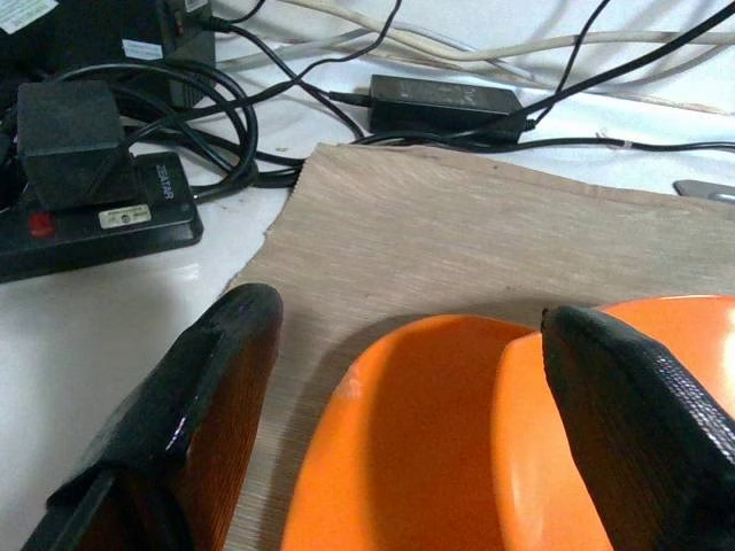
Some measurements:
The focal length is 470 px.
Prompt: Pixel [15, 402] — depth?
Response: 189 mm

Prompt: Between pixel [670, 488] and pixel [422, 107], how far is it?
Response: 365 mm

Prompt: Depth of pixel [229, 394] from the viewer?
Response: 70 mm

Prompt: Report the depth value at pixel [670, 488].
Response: 61 mm

